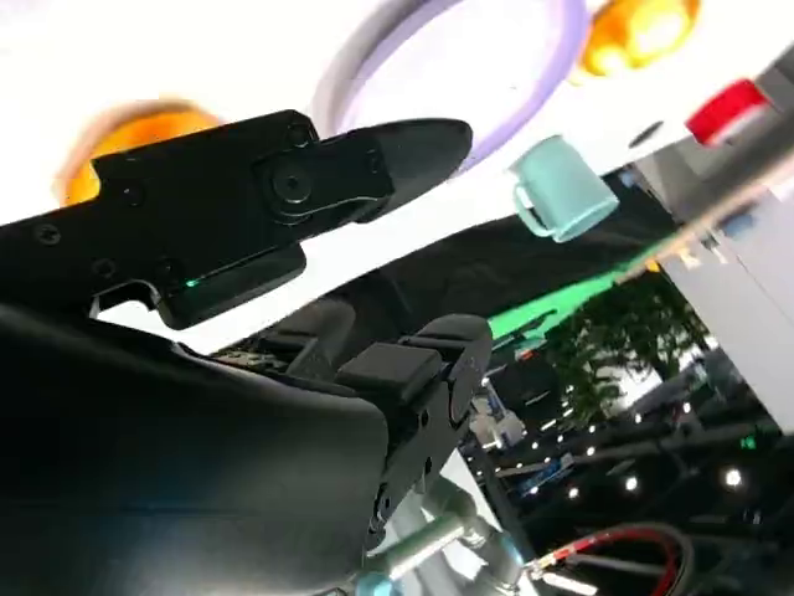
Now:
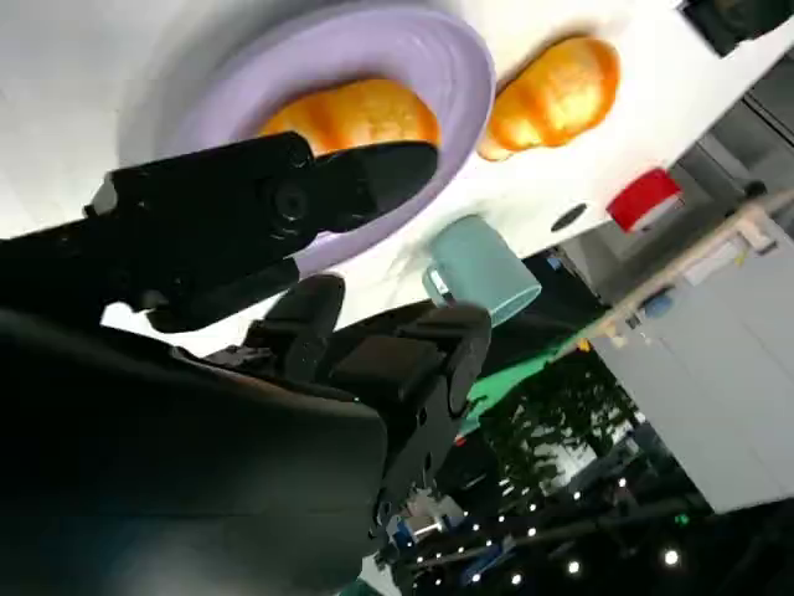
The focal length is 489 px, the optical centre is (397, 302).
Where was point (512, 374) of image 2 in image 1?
[581, 289]
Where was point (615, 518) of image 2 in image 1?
[678, 440]
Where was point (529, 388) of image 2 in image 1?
[593, 310]
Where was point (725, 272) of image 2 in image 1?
out of view
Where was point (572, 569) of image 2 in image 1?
[630, 486]
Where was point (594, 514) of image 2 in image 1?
[656, 436]
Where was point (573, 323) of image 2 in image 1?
[644, 240]
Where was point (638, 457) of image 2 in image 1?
[705, 383]
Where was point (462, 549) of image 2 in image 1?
[520, 465]
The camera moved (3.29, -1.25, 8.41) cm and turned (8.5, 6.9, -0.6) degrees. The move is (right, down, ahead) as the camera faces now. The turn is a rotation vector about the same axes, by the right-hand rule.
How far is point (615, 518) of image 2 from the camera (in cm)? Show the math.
Match in image 1: (678, 440)
Lens distortion: small
Corrected for the turn = (678, 440) rotated by (-8.5, -6.9, 0.6) degrees = (615, 514)
Disparity in y = 514 - 518 = -4 px, too small to triangulate
Estimated depth ~ 442.0 cm
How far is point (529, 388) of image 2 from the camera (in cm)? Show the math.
Match in image 1: (593, 310)
Lens distortion: small
Corrected for the turn = (593, 310) rotated by (-8.5, -6.9, 0.6) degrees = (529, 383)
Disparity in y = 383 - 388 = -5 px, too small to triangulate
Estimated depth ~ 420.7 cm
